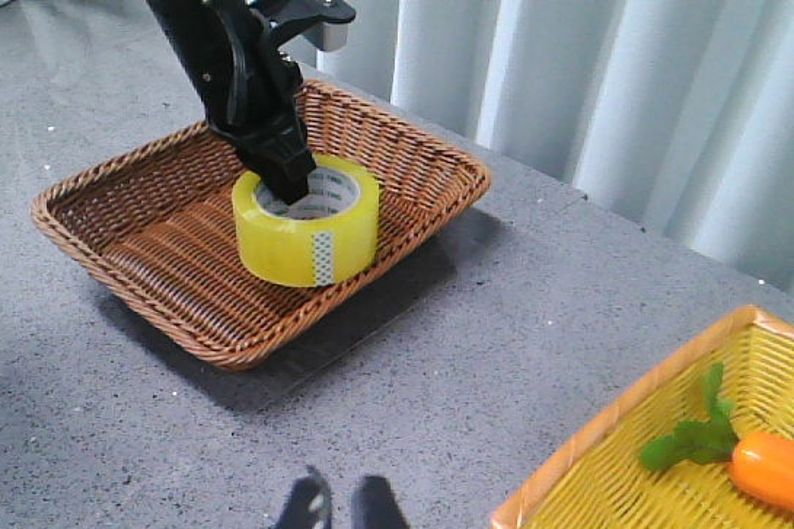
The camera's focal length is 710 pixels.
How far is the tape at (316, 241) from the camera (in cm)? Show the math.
Actual span: about 10.9 cm
Edge pixels: (236, 231), (378, 212)
Apparent span = sqrt((378 - 236)^2 + (231 - 212)^2) = 143 px
Depth = focal length * actual span / apparent span = 710 * 10.9 / 143 = 54.1 cm
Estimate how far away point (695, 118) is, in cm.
65.6
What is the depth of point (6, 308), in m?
0.60
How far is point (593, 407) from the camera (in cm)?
52.5
